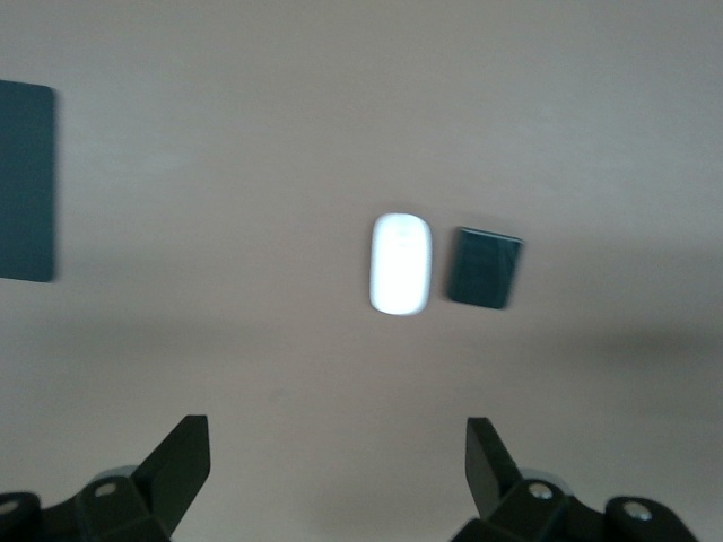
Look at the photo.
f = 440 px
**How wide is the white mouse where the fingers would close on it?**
Roughly 2.5 inches

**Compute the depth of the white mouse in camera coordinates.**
Roughly 18.5 inches

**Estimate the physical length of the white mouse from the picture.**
Roughly 4.4 inches

